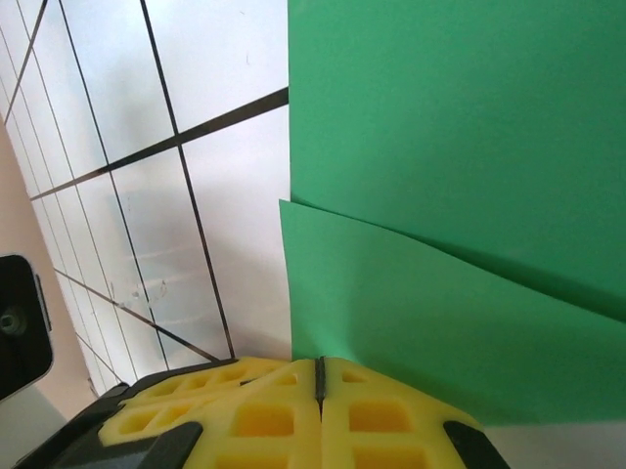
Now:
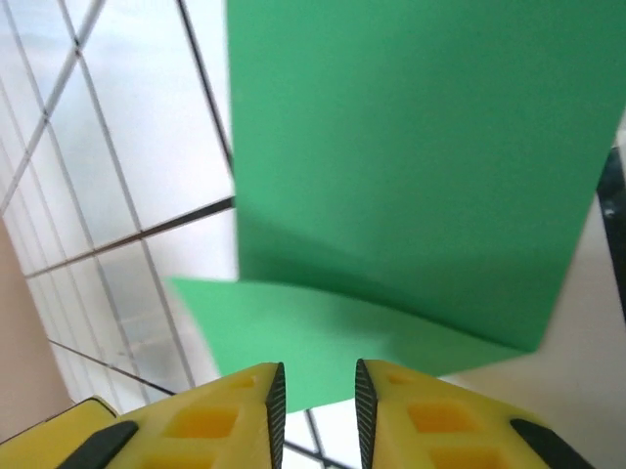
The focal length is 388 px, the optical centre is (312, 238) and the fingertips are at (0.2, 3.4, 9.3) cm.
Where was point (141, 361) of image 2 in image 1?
[157, 304]
